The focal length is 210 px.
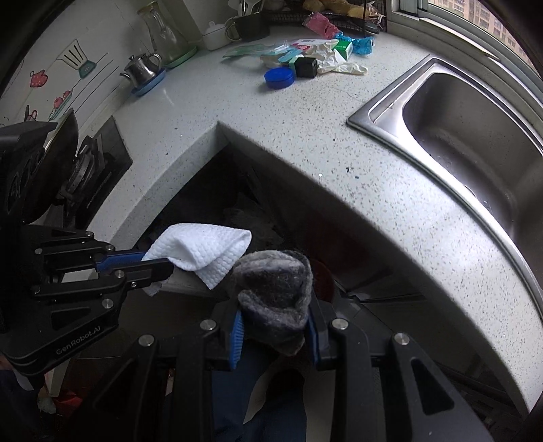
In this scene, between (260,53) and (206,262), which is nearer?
(206,262)

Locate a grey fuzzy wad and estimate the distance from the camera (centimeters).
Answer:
(276,293), 9.7 centimeters

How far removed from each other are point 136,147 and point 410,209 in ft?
1.435

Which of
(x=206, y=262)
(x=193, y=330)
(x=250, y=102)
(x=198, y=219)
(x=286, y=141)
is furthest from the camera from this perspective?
(x=198, y=219)

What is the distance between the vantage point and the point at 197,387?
0.150ft

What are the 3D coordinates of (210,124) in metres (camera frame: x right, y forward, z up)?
(-0.092, 0.263, 0.155)

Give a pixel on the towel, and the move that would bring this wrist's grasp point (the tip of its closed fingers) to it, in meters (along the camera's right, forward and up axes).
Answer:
(200, 250), offset (-0.054, 0.013, 0.023)

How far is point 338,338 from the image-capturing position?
0.071 m

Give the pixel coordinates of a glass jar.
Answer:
(163,34)

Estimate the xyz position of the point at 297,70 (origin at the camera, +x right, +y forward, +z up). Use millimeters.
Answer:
(37, 246, 246)

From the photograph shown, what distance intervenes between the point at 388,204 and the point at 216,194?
574 millimetres

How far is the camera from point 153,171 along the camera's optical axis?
0.263 meters

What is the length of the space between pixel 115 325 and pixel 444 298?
0.836 feet

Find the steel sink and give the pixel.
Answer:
(475,132)

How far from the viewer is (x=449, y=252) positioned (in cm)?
13.9

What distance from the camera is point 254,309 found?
3.54 inches

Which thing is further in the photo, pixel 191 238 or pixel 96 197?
pixel 96 197

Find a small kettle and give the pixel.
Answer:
(142, 70)

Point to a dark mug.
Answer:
[248, 25]

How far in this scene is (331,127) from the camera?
0.210 m

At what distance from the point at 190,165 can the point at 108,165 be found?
0.731ft

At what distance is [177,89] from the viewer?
0.354 metres

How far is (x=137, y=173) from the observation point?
27.6 centimetres
